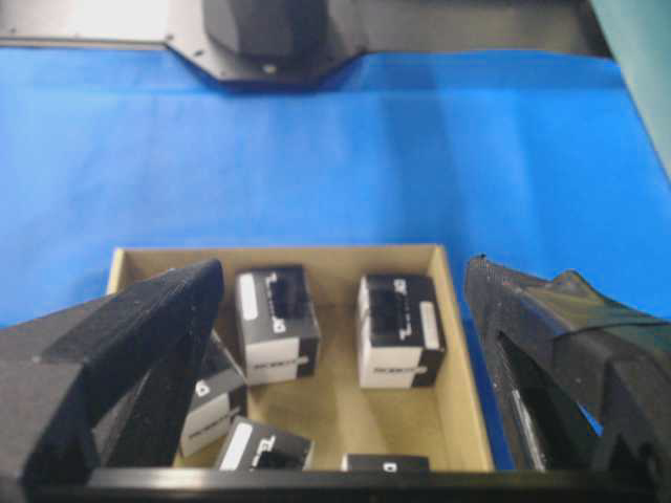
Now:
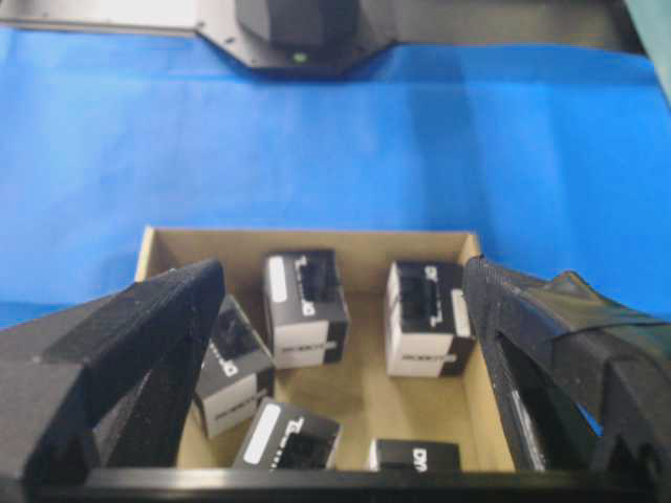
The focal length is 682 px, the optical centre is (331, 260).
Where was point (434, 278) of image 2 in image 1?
[403, 291]
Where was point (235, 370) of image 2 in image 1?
[207, 390]
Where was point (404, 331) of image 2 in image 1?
[374, 345]
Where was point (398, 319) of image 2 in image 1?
[369, 332]
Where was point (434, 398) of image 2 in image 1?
[407, 410]
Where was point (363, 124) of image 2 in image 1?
[333, 134]
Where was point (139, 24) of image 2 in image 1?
[108, 38]
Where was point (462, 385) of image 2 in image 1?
[434, 396]
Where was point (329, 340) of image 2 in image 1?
[301, 355]
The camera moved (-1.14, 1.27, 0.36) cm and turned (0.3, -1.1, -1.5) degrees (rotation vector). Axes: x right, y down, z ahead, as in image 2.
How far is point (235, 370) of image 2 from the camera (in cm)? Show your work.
In image 1: (207, 390)
Lens distortion: small
Corrected for the turn = (207, 390) rotated by (-0.3, 1.1, 1.5) degrees = (217, 390)
Disparity in y = 390 − 370 = 20 px
Pixels from centre = 390 − 260 = 130 px
Depth = (focal length × move down − pixels from centre × move ahead) ÷ disparity = (682 × 1.27 − 130 × 0.36) ÷ 20 = (866.14 − 46.8) ÷ 20 = 819.34 ÷ 20 = 41.0 cm
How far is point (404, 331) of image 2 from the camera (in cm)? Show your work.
In image 1: (374, 345)
Lens distortion: small
Corrected for the turn = (374, 345) rotated by (-0.3, 1.1, 1.5) degrees = (385, 350)
Disparity in x = 385 − 404 = -19 px
Pixels from centre = 385 − 331 = 54 px
Depth = (focal length × move right − pixels from centre × move ahead) ÷ disparity = (682 × (-1.14) − 54 × 0.36) ÷ (-19) = (-777.48 − 19.44) ÷ (-19) = -796.92 ÷ (-19) = 41.9 cm
